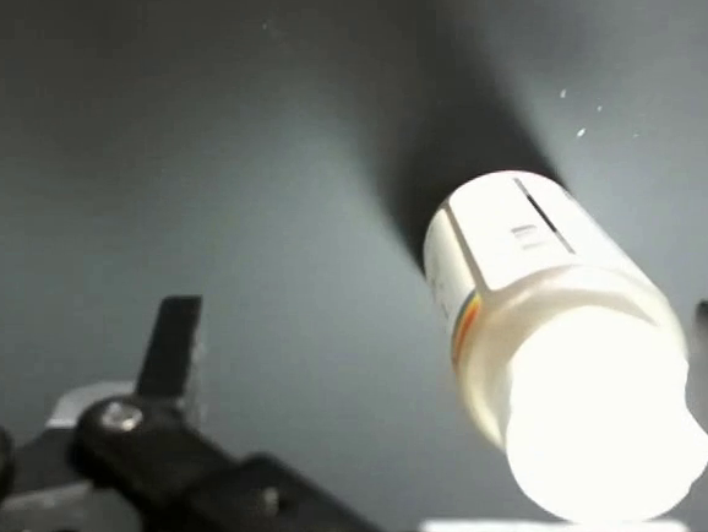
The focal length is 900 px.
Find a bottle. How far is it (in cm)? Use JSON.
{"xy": [565, 331], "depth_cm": 18.8}
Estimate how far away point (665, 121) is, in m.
0.261
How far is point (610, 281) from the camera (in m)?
0.199
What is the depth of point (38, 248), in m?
0.280
